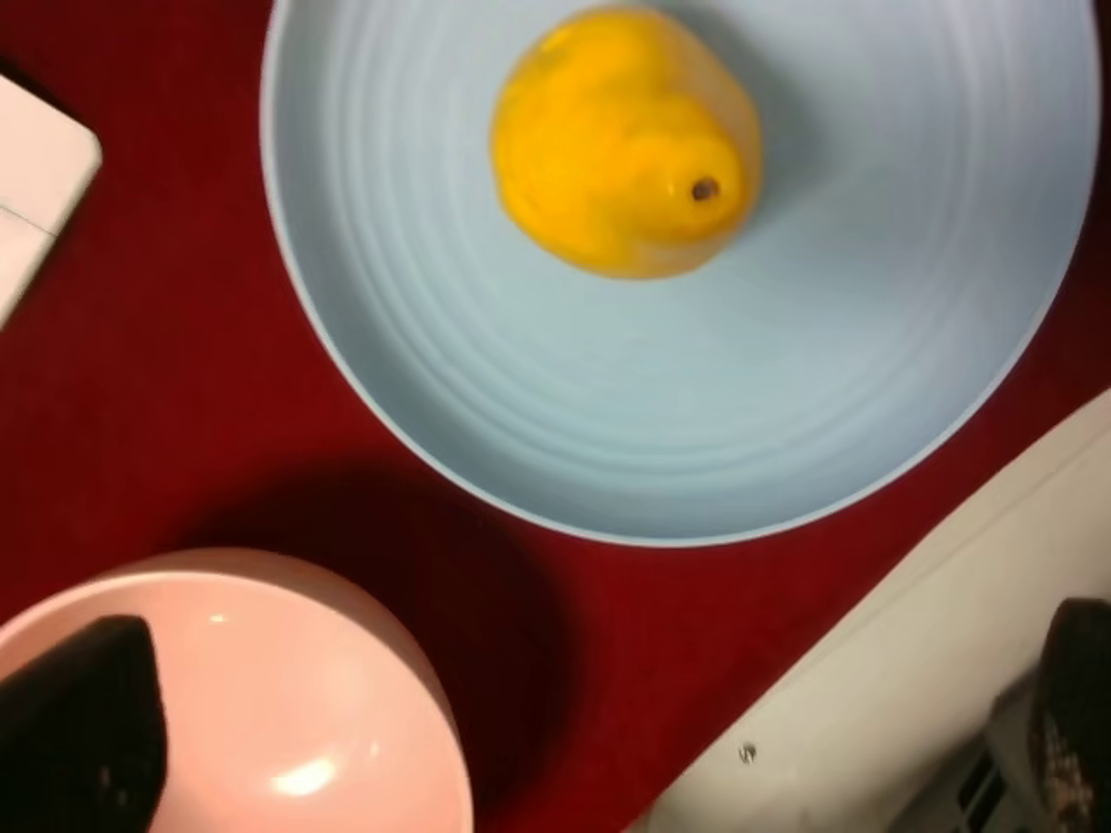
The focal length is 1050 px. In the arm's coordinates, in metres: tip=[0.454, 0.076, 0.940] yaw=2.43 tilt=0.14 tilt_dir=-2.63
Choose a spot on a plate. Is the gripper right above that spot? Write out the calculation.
Plate: pixel (731, 400)
Spot straight below the gripper: (541, 339)
Offset right in the picture ≈ 0.058 m
Offset up in the picture ≈ -0.020 m
Picture right, in the arm's axes = (cos(yaw), sin(yaw)) = (cos(2.43), sin(2.43)) = (-0.757, 0.653)
Picture up, in the arm's axes = (-sin(yaw), cos(yaw)) = (-0.653, -0.757)
Move = offset right × picture right + offset up × picture up = 0.058 × (-0.757, 0.653) + (-0.020) × (-0.653, -0.757) = (-0.031, 0.053) m
Goal = tip + move = (0.454, 0.076) + (-0.031, 0.053) = (0.423, 0.129) m
Length of the move = √((-0.031)² + 0.053²) = 0.061 m
Lined up (within 0.02 m)? 0.061 ≥ 0.02, so no
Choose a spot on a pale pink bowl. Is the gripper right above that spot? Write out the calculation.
Pale pink bowl: pixel (309, 719)
Spot straight below the gripper: (541, 339)
Offset right in the picture ≈ -0.080 m
Offset up in the picture ≈ -0.129 m
Picture right, in the arm's axes = (cos(yaw), sin(yaw)) = (cos(2.43), sin(2.43)) = (-0.757, 0.653)
Picture up, in the arm's axes = (-sin(yaw), cos(yaw)) = (-0.653, -0.757)
Move = offset right × picture right + offset up × picture up = -0.080 × (-0.757, 0.653) + (-0.129) × (-0.653, -0.757) = (0.145, 0.045) m
Goal = tip + move = (0.454, 0.076) + (0.145, 0.045) = (0.599, 0.121) m
Length of the move = √(0.145² + 0.045²) = 0.152 m
Lined up (within 0.02 m)? 0.152 ≥ 0.02, so no
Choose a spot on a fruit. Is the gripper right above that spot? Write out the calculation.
Fruit: pixel (627, 134)
Spot straight below the gripper: (541, 339)
Offset right in the picture ≈ 0.019 m
Offset up in the picture ≈ 0.061 m
Picture right, in the arm's axes = (cos(yaw), sin(yaw)) = (cos(2.43), sin(2.43)) = (-0.757, 0.653)
Picture up, in the arm's axes = (-sin(yaw), cos(yaw)) = (-0.653, -0.757)
Move = offset right × picture right + offset up × picture up = 0.019 × (-0.757, 0.653) + 0.061 × (-0.653, -0.757) = (-0.054, -0.034) m
Goal = tip + move = (0.454, 0.076) + (-0.054, -0.034) = (0.400, 0.042) m
Length of the move = √((-0.054)² + (-0.034)²) = 0.064 m
Lined up (within 0.02 m)? 0.064 ≥ 0.02, so no
